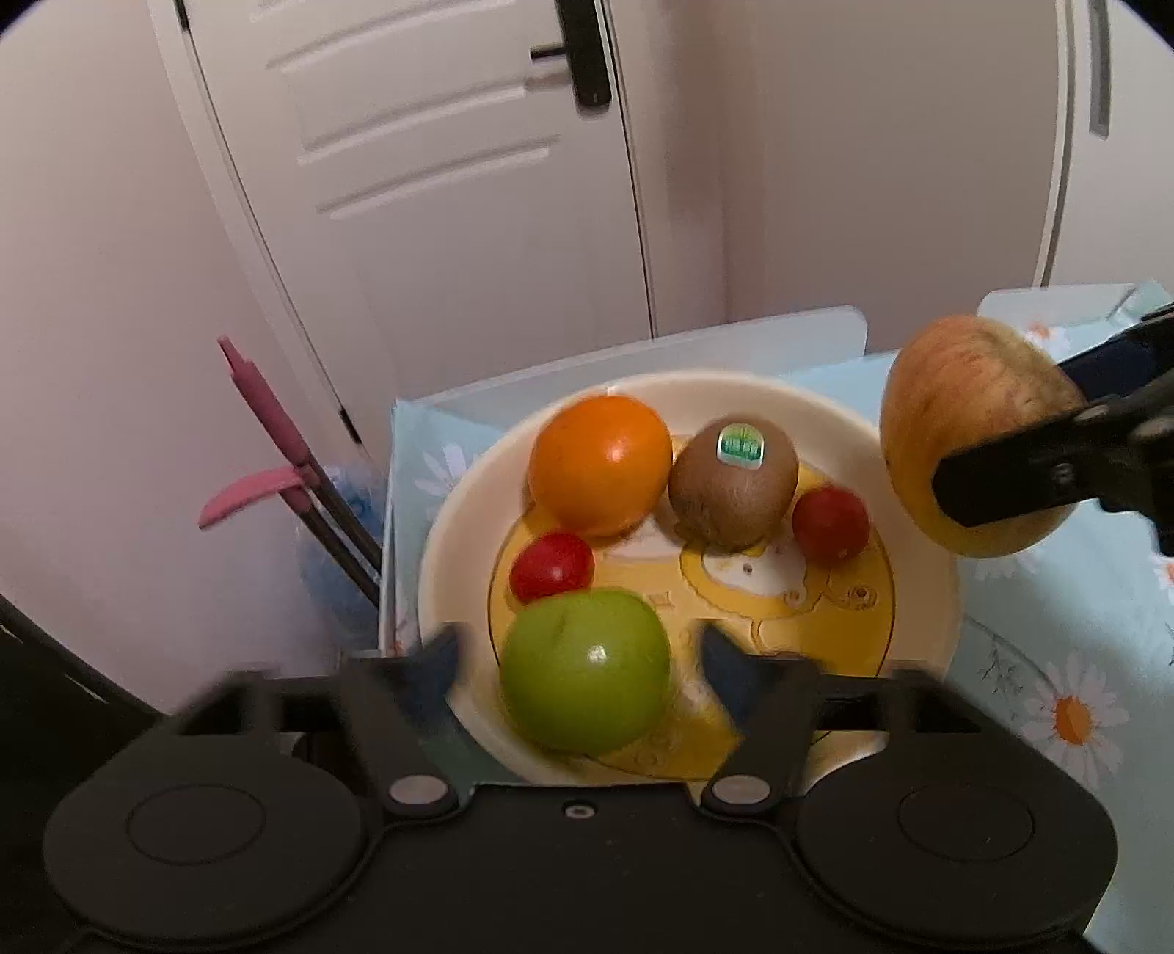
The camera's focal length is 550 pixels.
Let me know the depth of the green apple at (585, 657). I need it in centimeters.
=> 13.6 cm
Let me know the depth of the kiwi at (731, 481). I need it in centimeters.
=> 19.8 cm
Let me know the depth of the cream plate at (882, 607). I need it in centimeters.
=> 18.5 cm
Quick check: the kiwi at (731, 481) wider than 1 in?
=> yep
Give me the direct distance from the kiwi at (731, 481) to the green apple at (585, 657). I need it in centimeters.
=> 9.6 cm
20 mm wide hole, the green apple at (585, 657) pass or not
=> nope
